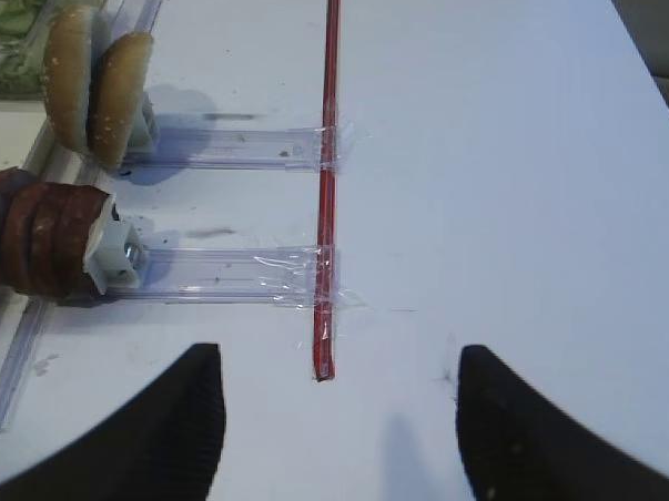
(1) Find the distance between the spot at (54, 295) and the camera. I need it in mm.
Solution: 280 mm.
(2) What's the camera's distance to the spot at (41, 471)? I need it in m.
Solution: 0.073 m.
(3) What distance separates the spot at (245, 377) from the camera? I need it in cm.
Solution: 27.9 cm.
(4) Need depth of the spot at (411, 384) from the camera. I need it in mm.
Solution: 276 mm.
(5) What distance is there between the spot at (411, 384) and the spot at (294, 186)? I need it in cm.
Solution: 14.7 cm.
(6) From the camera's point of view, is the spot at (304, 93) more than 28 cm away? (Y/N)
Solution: Y.
